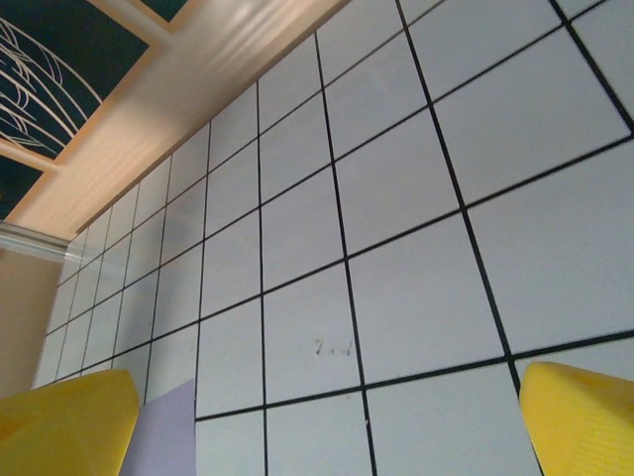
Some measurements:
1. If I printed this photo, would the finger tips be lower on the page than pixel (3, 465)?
no
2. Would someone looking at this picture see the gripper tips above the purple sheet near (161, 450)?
yes
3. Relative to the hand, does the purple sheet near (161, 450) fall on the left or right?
left
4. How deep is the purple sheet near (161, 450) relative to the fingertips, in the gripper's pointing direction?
approximately 7.6 in
